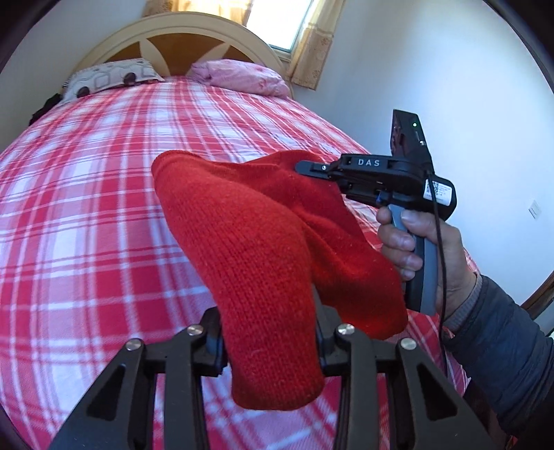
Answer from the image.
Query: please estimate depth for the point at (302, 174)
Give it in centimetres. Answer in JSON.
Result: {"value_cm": 23.6}
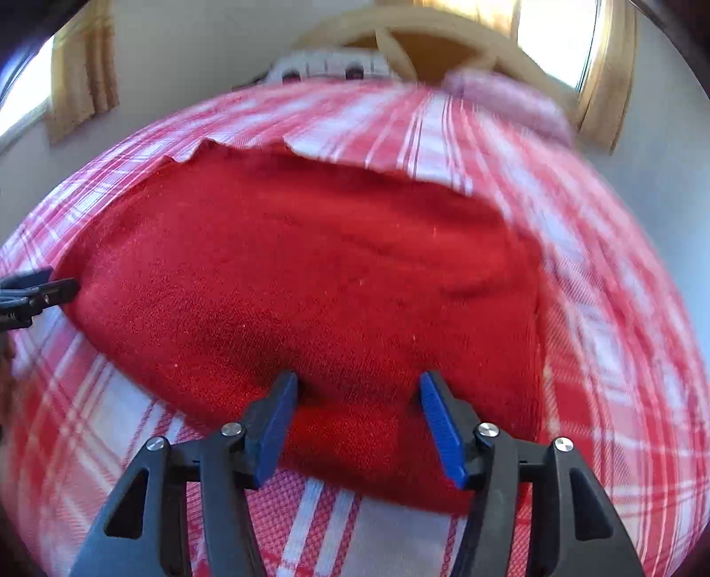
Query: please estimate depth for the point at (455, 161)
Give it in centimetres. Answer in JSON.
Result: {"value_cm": 34.2}
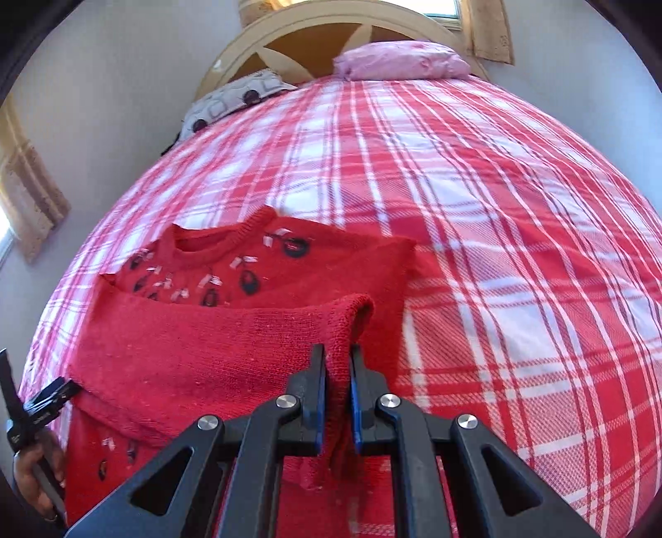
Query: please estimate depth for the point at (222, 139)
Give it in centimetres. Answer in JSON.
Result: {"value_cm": 60.3}
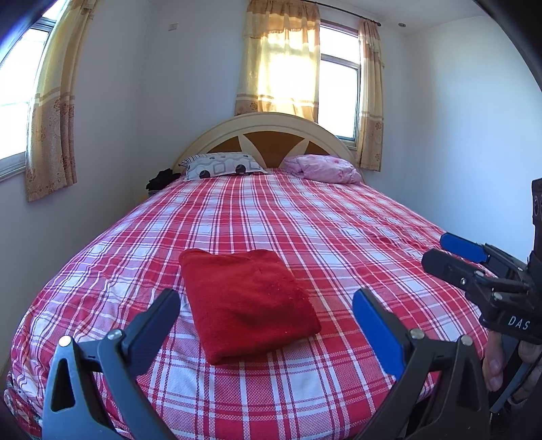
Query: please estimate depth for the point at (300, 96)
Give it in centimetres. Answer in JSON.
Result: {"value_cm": 165.6}
